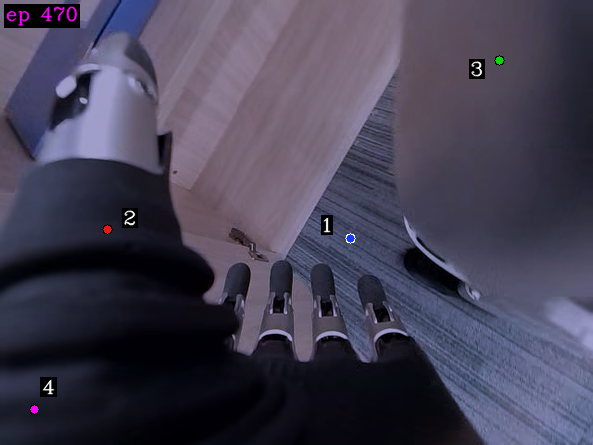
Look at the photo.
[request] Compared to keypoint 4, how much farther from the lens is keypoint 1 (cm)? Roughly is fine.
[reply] 61 cm.
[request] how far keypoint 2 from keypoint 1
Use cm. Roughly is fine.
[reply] 63 cm.
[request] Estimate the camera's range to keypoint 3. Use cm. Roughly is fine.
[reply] 12 cm.
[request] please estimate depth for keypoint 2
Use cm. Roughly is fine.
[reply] 5 cm.
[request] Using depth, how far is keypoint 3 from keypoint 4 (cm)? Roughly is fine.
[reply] 18 cm.
